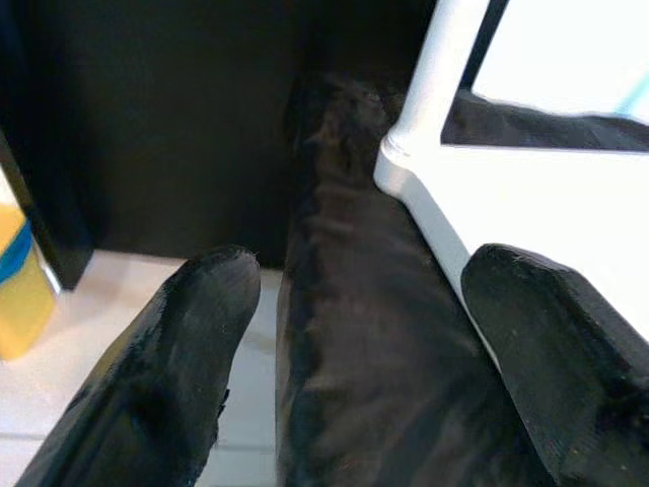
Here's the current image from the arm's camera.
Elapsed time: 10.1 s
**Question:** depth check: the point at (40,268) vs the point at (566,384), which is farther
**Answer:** point at (40,268)

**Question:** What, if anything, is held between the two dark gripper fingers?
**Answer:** The gripper doesn't appear to be holding anything between its fingers.

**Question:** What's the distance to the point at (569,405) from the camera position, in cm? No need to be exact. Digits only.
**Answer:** 7

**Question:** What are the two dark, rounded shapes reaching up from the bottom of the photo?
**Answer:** They are the fingers of the gripper.

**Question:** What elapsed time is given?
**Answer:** The elapsed time given is 10.1 s.

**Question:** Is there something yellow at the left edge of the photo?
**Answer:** Yes, there is.

